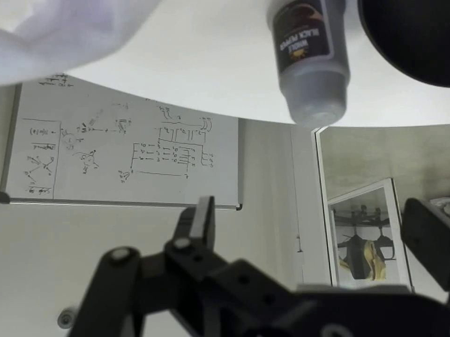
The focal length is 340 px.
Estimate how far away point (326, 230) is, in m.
1.272
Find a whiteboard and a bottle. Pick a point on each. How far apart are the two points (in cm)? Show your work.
Whiteboard: pixel (109, 148), depth ≈ 137.6 cm
Bottle: pixel (305, 21), depth ≈ 17.6 cm
Gap in the image plane ≈ 55.9 cm
Depth gap = 137.6 − 17.6 = 120.0 cm
Straight-line distance = √(gap in the image plane² + depth gap²) = √(55.9² + 120.0²) = 132.4 cm
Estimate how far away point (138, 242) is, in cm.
131.1
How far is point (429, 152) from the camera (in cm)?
264.4
